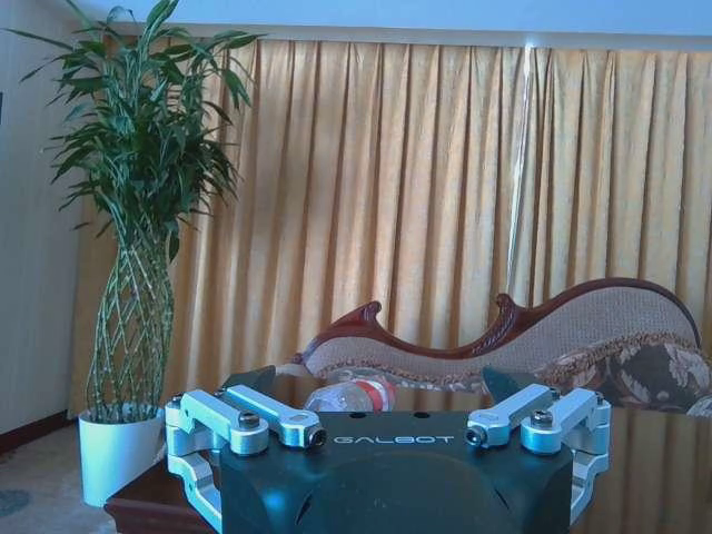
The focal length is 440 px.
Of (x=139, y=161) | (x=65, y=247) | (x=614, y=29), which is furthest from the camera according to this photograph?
(x=65, y=247)

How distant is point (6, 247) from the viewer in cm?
208.8

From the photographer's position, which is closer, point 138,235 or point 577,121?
point 138,235

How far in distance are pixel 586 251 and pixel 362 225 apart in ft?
4.07

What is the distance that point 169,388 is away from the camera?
2438 mm

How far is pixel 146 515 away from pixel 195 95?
202.6cm

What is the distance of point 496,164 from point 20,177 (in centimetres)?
244.0

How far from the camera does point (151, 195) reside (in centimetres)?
177.3

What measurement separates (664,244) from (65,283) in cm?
331.5

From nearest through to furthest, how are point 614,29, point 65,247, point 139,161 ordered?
point 139,161, point 614,29, point 65,247

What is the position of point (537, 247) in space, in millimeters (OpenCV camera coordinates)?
(982, -140, 2374)

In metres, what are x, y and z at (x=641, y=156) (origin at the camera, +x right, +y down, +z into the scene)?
(1.542, -0.636, 2.354)

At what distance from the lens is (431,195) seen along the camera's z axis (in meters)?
2.43

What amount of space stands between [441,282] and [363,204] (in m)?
0.61

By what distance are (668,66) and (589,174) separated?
0.72m

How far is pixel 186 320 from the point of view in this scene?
249.2cm

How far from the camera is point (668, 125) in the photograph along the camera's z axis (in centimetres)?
234.3

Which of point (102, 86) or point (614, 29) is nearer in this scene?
point (102, 86)

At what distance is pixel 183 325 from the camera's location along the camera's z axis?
2.49 meters

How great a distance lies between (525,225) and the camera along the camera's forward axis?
2363 mm

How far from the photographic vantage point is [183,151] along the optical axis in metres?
1.67

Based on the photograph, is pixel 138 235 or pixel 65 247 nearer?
pixel 138 235

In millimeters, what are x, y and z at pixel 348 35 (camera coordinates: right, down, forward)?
(-50, -1321, 2407)
